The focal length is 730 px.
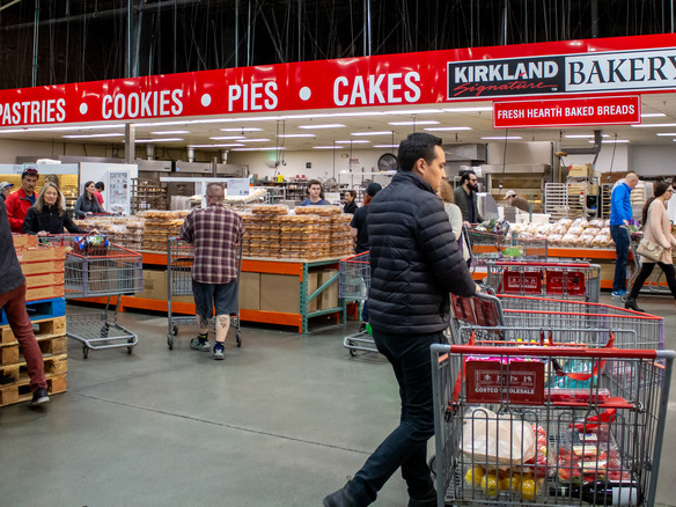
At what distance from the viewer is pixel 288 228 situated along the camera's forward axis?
8.07m

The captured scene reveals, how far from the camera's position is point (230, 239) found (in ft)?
21.9

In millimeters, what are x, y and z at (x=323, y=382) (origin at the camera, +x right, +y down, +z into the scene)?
(-118, 1042, 5864)

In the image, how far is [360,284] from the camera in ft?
24.1

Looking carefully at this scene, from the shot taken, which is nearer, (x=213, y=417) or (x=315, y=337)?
(x=213, y=417)

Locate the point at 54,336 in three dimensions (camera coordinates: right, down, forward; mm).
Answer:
(-2104, 615, 5313)

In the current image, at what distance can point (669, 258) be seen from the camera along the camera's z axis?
9560 mm

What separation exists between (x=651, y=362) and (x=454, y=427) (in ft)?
2.48

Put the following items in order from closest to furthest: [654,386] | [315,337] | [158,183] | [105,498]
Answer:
1. [654,386]
2. [105,498]
3. [315,337]
4. [158,183]

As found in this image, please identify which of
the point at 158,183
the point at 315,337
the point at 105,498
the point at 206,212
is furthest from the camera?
the point at 158,183

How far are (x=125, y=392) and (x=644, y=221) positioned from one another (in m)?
7.36

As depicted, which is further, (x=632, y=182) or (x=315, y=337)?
(x=632, y=182)

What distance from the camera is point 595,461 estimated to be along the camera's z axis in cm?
277

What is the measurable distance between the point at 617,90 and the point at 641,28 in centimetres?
1065

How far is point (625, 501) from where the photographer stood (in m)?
2.73

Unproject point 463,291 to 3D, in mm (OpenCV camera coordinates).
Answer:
(534, 160, 3123)

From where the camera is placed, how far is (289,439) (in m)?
4.42

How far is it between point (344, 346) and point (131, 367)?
2.00 m

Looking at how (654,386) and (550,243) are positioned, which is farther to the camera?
(550,243)

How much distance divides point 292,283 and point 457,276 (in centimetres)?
512

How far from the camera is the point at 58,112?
1582 centimetres

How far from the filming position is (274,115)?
14162 millimetres

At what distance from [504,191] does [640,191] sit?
4.66 metres
